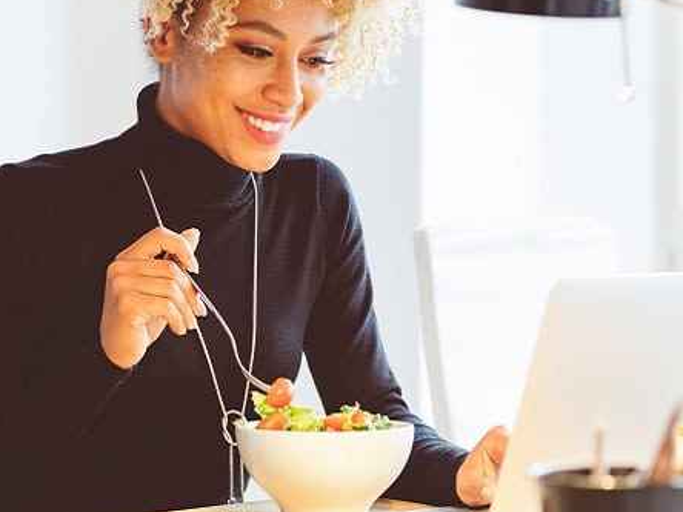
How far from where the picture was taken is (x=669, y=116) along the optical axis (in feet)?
10.1

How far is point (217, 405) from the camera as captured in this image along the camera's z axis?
69.7 inches

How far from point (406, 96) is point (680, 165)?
0.55m

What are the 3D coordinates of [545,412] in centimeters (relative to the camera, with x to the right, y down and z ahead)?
(13, 10, 103)

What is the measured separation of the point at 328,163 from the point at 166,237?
0.60 metres

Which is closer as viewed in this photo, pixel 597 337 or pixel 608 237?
pixel 597 337

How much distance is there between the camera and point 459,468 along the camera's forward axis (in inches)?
60.3

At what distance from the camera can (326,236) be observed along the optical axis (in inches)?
77.8

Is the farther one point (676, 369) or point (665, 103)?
point (665, 103)

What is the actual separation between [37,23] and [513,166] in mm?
1041

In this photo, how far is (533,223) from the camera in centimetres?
216

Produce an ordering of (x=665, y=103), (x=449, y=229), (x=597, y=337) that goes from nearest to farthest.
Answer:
(x=597, y=337) < (x=449, y=229) < (x=665, y=103)

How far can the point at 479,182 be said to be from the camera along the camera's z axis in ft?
10.4

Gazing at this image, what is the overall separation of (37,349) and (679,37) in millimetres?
1766

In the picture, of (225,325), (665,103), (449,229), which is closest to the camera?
(225,325)

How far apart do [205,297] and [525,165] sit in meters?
1.61

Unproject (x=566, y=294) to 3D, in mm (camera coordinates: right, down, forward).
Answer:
(147, 25, 1025)

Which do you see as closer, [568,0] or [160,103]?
[568,0]

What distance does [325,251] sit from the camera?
6.47 ft

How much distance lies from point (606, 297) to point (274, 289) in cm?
87

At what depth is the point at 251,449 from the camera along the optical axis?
55.2 inches

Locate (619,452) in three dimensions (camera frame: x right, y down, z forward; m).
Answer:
(0.19, 0.13, 1.07)

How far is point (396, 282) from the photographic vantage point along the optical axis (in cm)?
306
